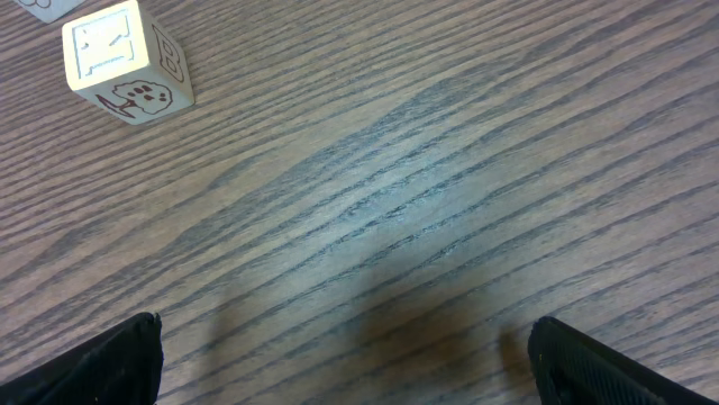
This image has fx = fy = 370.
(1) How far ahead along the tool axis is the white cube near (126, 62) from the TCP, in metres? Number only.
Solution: 0.062
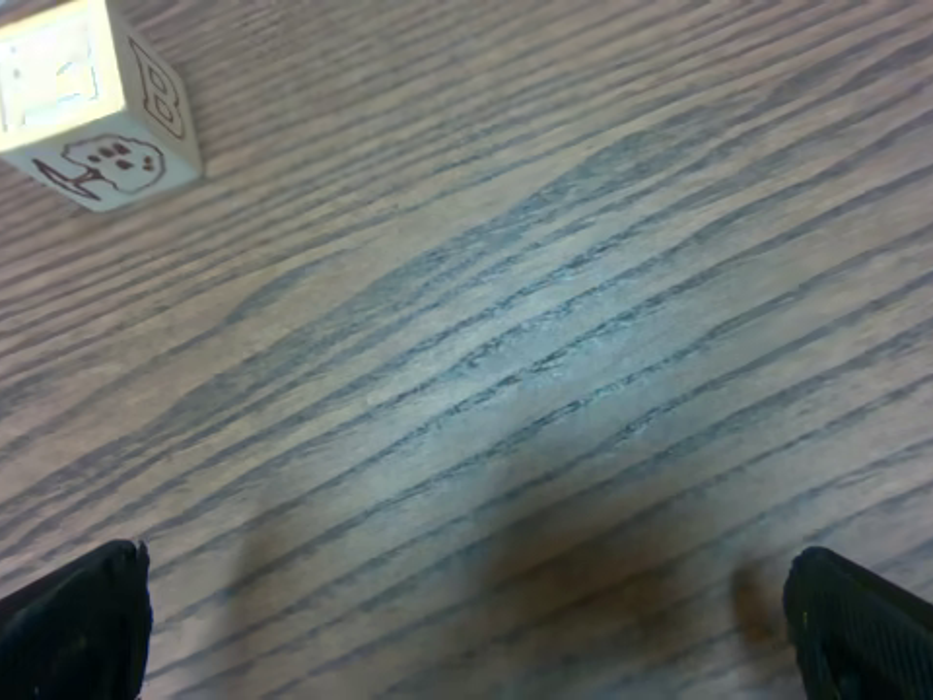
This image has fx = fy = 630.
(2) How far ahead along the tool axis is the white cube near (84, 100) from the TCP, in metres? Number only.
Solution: 0.064
